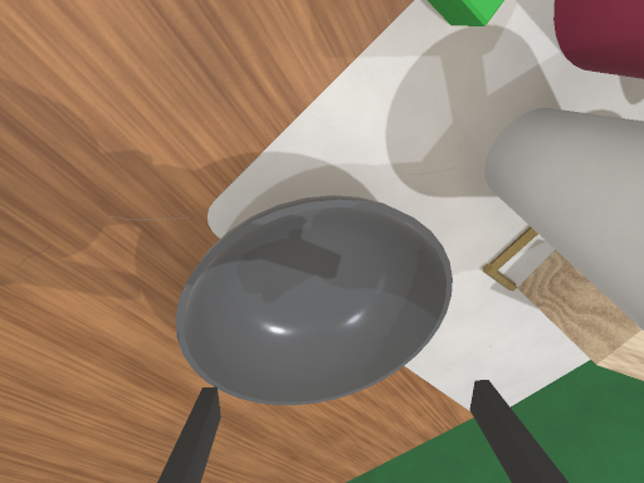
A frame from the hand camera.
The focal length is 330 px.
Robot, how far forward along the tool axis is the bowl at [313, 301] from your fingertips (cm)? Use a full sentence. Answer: The remaining forward travel before the fingers are even with the bowl at [313, 301] is 7.0 cm.
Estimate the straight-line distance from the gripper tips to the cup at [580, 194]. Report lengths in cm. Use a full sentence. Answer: The distance from the fingertips to the cup at [580, 194] is 10.9 cm.
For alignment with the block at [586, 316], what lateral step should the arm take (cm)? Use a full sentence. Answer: Measured left/right from the fingertips, the block at [586, 316] sits 14.1 cm right.
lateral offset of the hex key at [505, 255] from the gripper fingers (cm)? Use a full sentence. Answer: The left-right offset of the hex key at [505, 255] with respect to the end effector is 10.4 cm right.
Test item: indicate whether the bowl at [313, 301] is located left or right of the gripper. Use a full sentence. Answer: To grasp the bowl at [313, 301], the jaws have to slide left.
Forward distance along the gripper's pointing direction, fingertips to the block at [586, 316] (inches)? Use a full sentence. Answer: The approach-axis offset between the TCP and the block at [586, 316] is 2.4 in.
